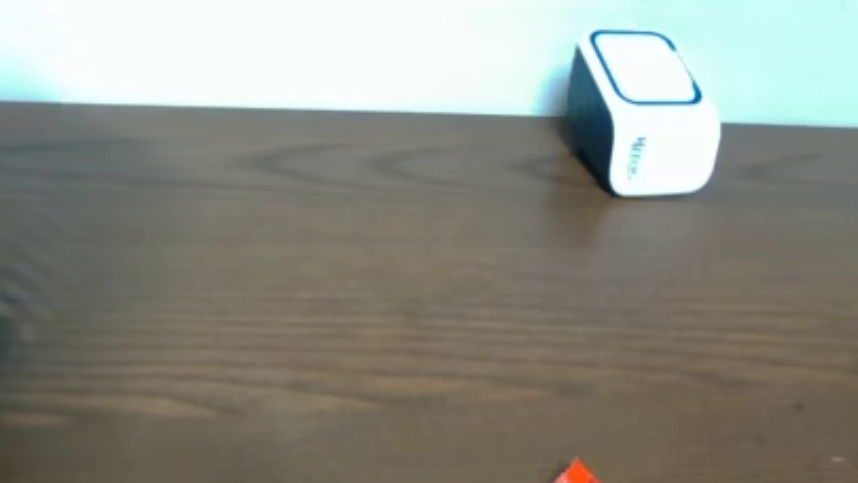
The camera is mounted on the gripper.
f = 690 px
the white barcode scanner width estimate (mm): 116
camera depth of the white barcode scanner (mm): 483
